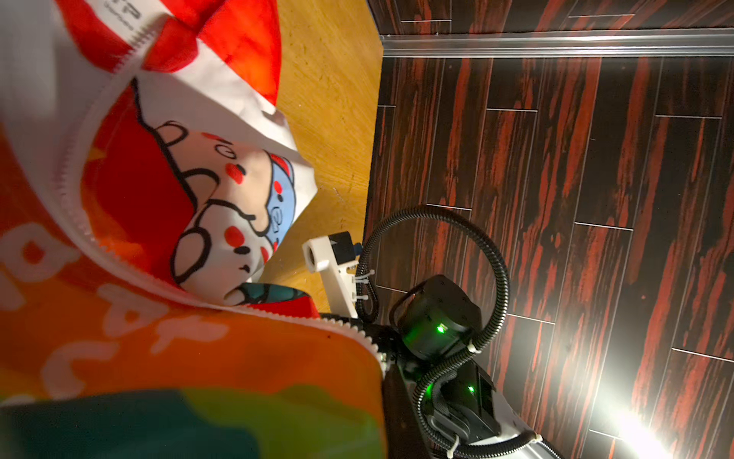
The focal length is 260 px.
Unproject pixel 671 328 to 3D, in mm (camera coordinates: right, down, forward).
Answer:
(635, 190, 556)

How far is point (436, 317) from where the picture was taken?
0.22 metres

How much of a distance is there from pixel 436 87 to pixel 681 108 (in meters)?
0.50

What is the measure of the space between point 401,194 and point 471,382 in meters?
0.48

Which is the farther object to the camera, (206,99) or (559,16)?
(559,16)

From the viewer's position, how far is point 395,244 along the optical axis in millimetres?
697

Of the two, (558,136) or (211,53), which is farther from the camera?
(558,136)

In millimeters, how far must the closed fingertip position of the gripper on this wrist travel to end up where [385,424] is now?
30

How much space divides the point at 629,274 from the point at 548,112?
1.247 feet

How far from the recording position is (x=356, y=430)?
0.06 meters

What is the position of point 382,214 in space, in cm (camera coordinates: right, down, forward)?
(1.2, -5.0, 69.9)

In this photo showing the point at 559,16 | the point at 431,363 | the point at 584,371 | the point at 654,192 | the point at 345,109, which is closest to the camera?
the point at 431,363

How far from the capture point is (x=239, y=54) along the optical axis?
194mm

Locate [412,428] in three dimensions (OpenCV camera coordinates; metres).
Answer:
(0.008, 0.045, 0.063)

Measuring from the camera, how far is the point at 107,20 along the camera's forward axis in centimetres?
13.3

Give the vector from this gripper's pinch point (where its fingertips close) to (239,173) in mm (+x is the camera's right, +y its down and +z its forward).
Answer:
(-83, -85, 60)

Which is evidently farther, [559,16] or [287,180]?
[559,16]

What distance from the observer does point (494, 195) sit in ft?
2.05

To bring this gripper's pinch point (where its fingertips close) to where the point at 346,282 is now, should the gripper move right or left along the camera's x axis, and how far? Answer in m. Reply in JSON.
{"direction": "left", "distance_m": 0.030}

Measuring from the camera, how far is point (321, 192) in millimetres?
416

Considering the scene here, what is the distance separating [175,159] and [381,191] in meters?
0.56

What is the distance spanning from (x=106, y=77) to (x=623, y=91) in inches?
32.16

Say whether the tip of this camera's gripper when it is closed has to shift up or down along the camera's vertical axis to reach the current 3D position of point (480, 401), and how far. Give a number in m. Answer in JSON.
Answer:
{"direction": "down", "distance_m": 0.108}

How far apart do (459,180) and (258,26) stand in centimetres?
52.9

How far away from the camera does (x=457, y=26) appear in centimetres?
57.1

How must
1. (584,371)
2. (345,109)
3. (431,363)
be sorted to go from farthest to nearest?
(584,371)
(345,109)
(431,363)

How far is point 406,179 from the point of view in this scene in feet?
2.22
